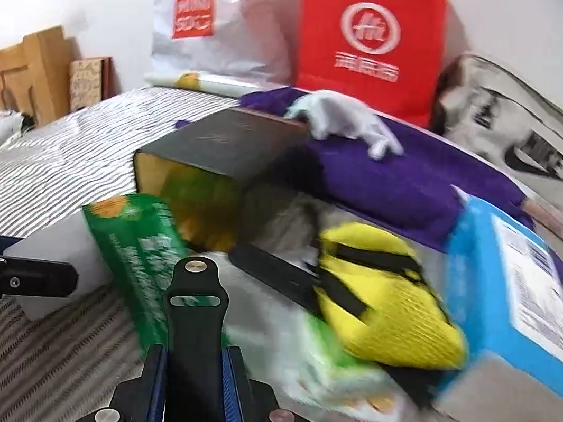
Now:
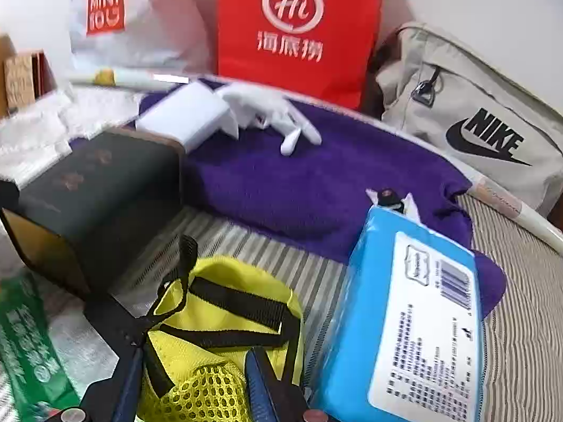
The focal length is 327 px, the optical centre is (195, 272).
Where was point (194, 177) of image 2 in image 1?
[316, 161]
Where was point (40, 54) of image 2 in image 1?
[108, 60]
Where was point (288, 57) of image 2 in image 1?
[365, 76]
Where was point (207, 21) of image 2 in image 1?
[286, 38]
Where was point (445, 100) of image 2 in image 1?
[502, 123]
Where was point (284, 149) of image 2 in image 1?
[374, 155]
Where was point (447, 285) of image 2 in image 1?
[536, 257]
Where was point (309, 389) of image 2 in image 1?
hidden
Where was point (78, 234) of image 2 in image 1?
[242, 178]
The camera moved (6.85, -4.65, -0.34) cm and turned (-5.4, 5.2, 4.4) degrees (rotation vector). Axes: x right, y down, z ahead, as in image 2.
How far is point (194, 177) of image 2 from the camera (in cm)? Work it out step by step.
In image 1: (316, 161)
Lens distortion: too large to triangulate
Estimated depth ≈ 24.4 cm
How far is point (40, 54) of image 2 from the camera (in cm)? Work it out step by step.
In image 1: (108, 60)
Lens distortion: too large to triangulate
Estimated depth ≈ 66.1 cm
